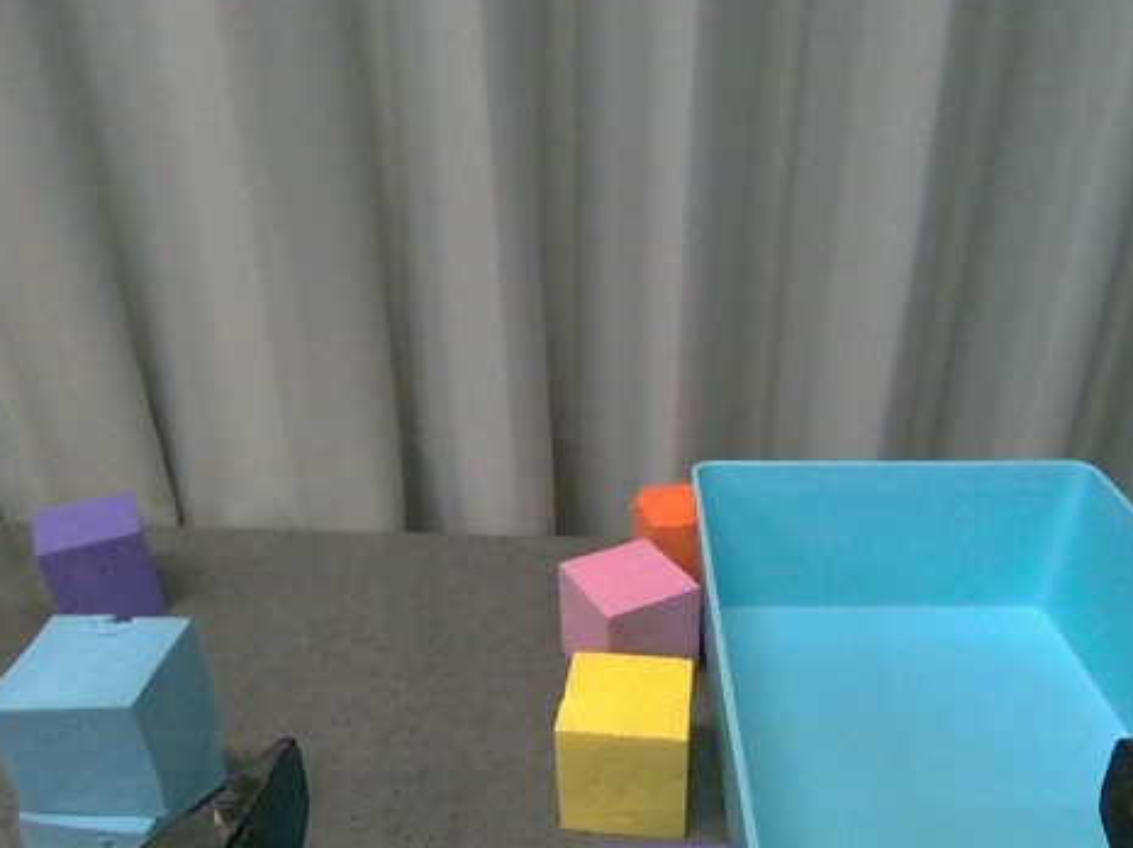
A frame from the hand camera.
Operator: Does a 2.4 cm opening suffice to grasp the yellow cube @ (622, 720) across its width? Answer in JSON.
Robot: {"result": false}
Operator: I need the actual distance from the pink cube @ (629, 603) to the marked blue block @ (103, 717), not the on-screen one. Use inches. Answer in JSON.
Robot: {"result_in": 10.1}
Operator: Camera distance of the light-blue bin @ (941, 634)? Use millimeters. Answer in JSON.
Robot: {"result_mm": 601}
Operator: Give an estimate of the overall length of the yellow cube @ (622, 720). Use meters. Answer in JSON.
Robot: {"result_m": 0.082}
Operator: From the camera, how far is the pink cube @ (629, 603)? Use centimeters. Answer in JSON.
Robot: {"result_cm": 52.2}
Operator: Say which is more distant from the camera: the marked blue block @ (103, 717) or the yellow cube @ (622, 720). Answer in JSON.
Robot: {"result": "yellow cube"}
